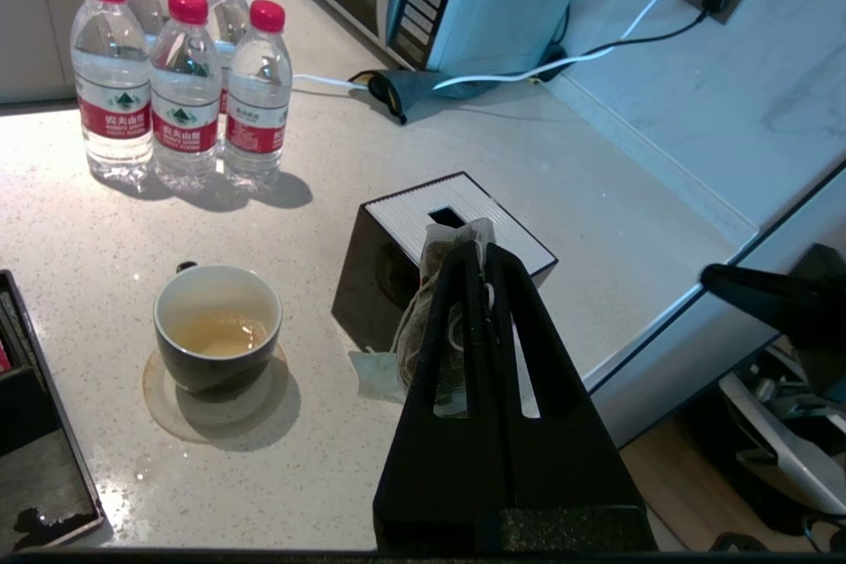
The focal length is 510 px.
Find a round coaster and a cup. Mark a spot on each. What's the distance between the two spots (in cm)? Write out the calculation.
Round coaster: at (201, 417), depth ~ 42.9 cm
Cup: at (208, 288), depth ~ 41.5 cm
Gap across the image ~ 11.0 cm
Depth gap = 42.9 - 41.5 = 1.4 cm
Distance = sqrt(gap across the image**2 + depth gap**2) = sqrt(11.0**2 + 1.4**2) = 11.1 cm
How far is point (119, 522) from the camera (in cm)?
36.6
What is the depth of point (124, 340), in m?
0.45
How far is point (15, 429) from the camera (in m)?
0.37
